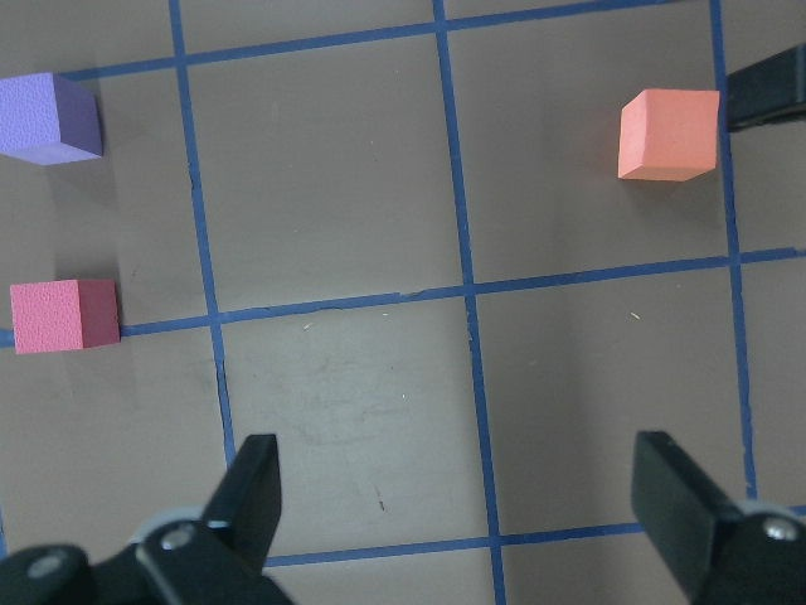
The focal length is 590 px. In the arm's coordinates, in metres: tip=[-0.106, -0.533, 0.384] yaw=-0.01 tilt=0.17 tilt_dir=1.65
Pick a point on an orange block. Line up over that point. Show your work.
Orange block: pixel (668, 144)
Spot straight below the gripper: (442, 327)
Error right in the picture: about 0.180 m
Error up in the picture: about 0.150 m
Picture right, in the arm's axes = (cos(yaw), sin(yaw)) = (cos(-0.01), sin(-0.01)) = (1.000, -0.010)
Picture up, in the arm's axes = (-sin(yaw), cos(yaw)) = (0.010, 1.000)
Move = error right * picture right + error up * picture up = 0.180 * (1.000, -0.010) + 0.150 * (0.010, 1.000) = (0.181, 0.148) m
Goal = tip + move = (-0.106, -0.533) + (0.181, 0.148) = (0.075, -0.385) m
Distance to move = sqrt(0.181^2 + 0.148^2) = 0.234 m
Already lined up (within 0.02 m)? 0.234 >= 0.02, so no
